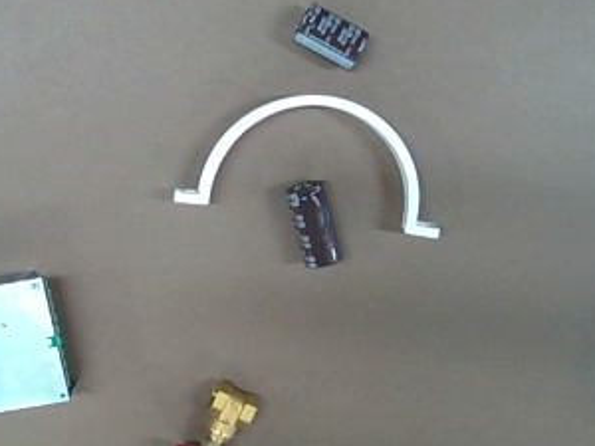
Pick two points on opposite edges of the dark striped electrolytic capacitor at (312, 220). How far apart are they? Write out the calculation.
Physical size ≈ 6.5 cm
Edges: (303, 181), (324, 266)
Apparent size = sqrt((324 - 303)^2 + (266 - 181)^2) = 88 px
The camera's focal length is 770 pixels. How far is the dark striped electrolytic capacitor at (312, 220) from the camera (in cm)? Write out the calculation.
Distance from the camera = focal length * physical size / apparent size = 770 * 6.5 / 88 = 56.9 cm
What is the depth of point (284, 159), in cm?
58.3
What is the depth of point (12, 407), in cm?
58.3
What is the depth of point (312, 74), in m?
0.570
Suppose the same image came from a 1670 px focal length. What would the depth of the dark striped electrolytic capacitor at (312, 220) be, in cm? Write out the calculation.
Distance from the camera = focal length * physical size / apparent size = 1670 * 6.5 / 88 = 123.4 cm
